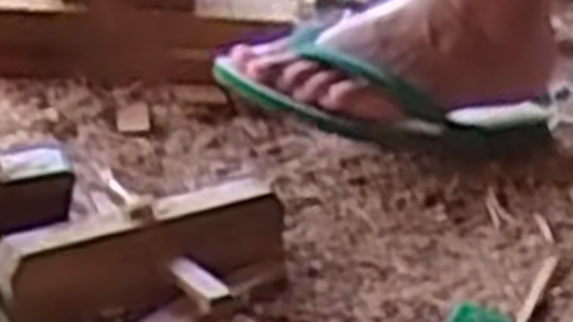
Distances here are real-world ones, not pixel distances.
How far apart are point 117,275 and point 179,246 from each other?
4.4 cm

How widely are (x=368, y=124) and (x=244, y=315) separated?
0.22 m

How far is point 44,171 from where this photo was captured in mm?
881

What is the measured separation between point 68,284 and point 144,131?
23.2 cm

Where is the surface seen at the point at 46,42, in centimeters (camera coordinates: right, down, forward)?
(-19.1, -9.4, 111.1)

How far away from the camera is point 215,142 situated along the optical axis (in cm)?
104.7

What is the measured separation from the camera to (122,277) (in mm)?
856

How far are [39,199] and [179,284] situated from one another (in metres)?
0.10

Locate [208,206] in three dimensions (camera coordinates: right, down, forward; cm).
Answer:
(-5.0, 2.9, 89.6)

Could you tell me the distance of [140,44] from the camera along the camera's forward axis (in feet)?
3.58

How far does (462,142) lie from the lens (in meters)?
1.05

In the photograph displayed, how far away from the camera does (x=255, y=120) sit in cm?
106.0

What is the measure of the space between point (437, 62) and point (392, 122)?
0.179 ft

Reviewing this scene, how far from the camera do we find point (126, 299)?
85.9cm

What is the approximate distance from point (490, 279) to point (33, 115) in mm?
356

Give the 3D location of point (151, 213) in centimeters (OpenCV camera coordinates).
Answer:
(-8.3, 3.3, 86.5)

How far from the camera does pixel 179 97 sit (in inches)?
42.37

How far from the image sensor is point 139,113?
106.3 centimetres
